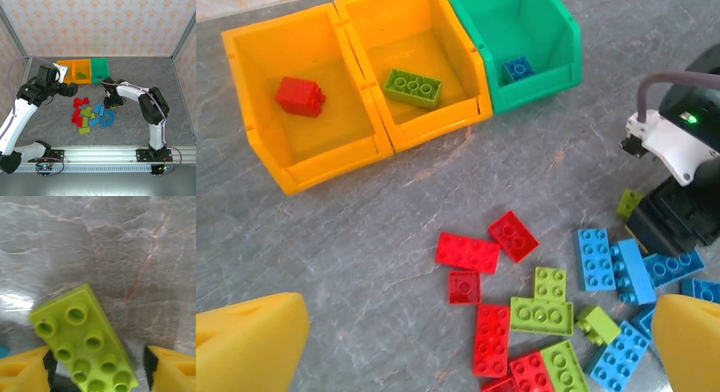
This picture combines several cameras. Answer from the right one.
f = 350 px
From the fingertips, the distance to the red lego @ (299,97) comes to 38.4 cm.
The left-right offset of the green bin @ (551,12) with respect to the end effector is 8.4 cm to the right.
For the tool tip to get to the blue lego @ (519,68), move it 4.9 cm to the right, 0.9 cm up and 38.7 cm forward.
